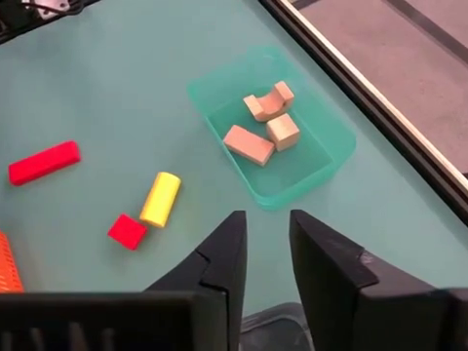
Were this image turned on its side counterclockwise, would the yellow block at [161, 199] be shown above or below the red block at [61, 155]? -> above
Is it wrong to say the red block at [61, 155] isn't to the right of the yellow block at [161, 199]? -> no
